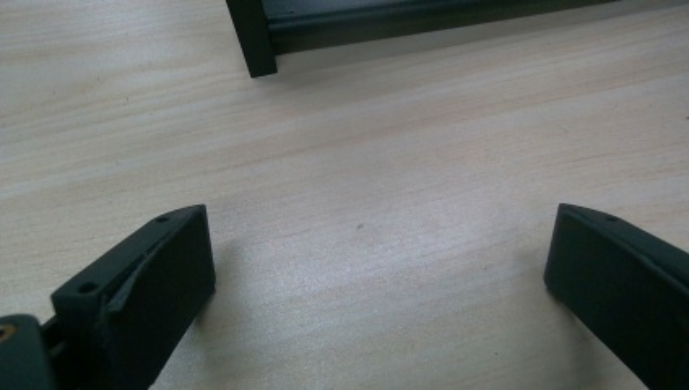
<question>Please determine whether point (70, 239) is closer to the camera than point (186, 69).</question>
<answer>yep</answer>
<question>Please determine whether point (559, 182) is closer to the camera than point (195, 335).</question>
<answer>nope</answer>
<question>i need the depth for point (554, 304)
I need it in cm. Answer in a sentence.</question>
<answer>Along the camera's viewing axis, point (554, 304) is 10.2 cm out.</answer>
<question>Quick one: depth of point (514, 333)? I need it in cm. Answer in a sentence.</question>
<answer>From the viewpoint of this photo, point (514, 333) is 9.8 cm away.</answer>
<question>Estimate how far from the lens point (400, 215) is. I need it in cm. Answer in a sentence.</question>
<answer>Seen from the camera, point (400, 215) lies at a depth of 11.2 cm.</answer>
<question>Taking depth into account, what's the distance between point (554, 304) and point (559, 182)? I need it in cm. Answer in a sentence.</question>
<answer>A string stretched from point (554, 304) to point (559, 182) would measure 4.1 cm.</answer>
